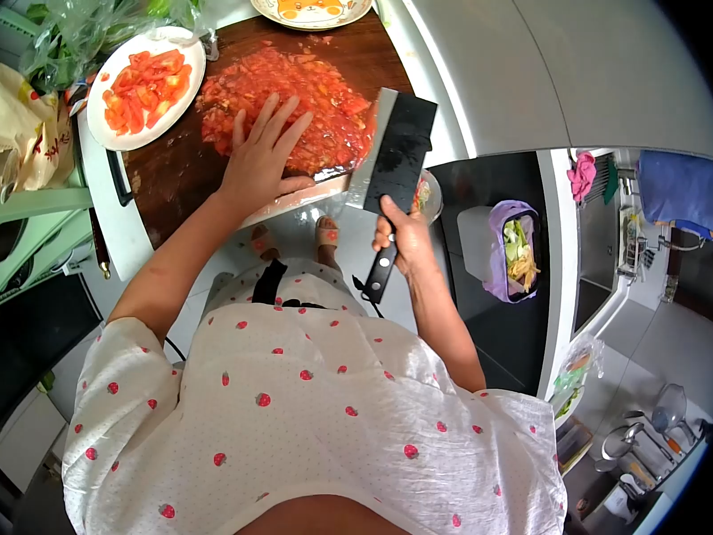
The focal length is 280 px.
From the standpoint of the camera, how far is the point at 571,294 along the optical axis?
2.022ft

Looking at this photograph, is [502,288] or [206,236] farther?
[502,288]

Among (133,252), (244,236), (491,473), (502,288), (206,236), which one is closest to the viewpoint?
(491,473)

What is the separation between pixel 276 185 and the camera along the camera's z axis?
31.0 cm

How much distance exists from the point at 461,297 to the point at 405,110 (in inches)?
42.48

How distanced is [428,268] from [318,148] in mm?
213

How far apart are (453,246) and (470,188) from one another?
0.27 meters

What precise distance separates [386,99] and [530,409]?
43.7cm

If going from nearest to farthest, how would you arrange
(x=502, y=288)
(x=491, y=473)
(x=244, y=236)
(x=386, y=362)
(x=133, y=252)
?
1. (x=491, y=473)
2. (x=386, y=362)
3. (x=133, y=252)
4. (x=502, y=288)
5. (x=244, y=236)

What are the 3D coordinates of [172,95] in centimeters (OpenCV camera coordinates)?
(-23.7, -23.0, 24.7)

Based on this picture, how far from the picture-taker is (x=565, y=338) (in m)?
0.66

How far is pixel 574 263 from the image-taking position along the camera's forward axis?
23.05 inches

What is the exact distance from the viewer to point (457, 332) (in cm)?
33.7

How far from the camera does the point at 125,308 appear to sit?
0.20 meters

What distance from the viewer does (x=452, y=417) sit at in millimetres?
178

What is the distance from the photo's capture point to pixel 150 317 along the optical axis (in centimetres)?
22.2

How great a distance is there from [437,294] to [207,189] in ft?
1.10

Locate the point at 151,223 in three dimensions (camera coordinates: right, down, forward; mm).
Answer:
(-287, -63, 303)

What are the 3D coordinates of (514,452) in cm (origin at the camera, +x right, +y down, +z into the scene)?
(13.0, 14.5, 15.4)

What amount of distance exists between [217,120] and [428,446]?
40.2cm

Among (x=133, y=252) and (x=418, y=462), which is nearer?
(x=418, y=462)

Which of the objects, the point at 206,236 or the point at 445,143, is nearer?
the point at 206,236

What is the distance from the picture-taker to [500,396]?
0.815ft
